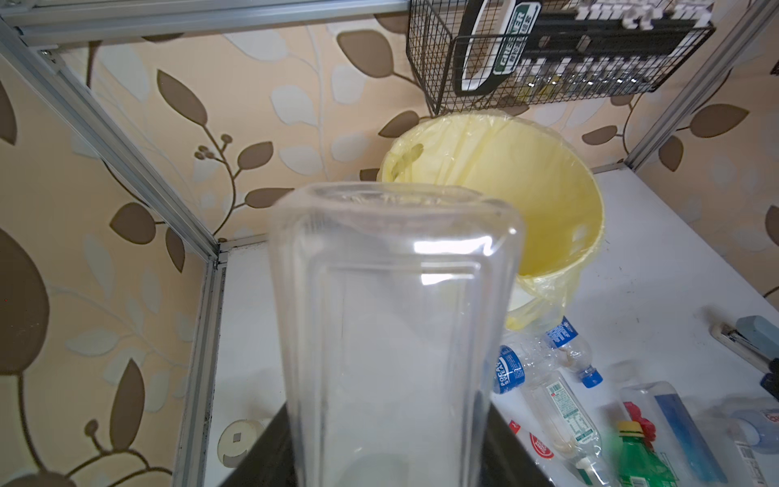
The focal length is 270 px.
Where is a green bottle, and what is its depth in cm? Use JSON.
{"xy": [645, 470], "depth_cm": 37.1}
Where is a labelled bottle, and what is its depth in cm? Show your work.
Location: (572, 343)
Edge pixels: (563, 366), (588, 344)
Apparent size = √((588 − 563)² + (366 − 344)²) = 33 px
Real size ≈ 5.6 cm
Depth = focal length × real size ÷ apparent size = 270 × 5.6 ÷ 33 = 45.8 cm
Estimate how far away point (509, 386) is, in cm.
42.9
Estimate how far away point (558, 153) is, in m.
0.368
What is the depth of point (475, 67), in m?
0.334
